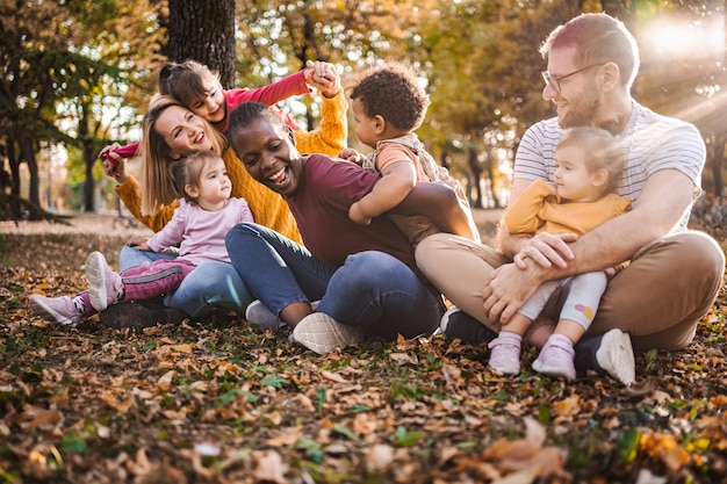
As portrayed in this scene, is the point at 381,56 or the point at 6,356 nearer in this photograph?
the point at 6,356

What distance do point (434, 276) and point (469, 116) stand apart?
2144 cm

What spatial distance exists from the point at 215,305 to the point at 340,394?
1548 mm

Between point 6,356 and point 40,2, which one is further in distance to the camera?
point 40,2

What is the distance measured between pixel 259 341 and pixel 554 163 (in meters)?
1.83

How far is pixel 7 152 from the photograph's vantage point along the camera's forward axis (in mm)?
17219

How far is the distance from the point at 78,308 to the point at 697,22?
14.3 metres

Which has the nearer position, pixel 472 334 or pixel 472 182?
pixel 472 334

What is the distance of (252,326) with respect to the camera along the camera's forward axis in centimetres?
409

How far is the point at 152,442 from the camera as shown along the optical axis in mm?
2223

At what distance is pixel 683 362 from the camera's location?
329 centimetres

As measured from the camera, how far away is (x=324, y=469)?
2.04m

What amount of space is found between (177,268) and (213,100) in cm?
110

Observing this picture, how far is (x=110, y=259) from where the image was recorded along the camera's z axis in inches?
377

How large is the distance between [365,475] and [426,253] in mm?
1511

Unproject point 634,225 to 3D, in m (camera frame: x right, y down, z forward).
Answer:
(1.15, -0.07, 2.96)

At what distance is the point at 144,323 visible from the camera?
4.17 metres

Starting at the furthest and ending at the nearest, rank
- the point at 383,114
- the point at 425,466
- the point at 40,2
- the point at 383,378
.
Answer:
the point at 40,2, the point at 383,114, the point at 383,378, the point at 425,466

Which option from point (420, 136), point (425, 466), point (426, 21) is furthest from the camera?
point (420, 136)

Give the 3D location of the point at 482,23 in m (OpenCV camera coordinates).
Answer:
(3.61, -6.62, 21.08)

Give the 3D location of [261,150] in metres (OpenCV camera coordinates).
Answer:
(-0.54, -0.49, 3.68)

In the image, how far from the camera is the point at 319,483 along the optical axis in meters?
1.96

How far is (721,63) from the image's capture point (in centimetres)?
1430
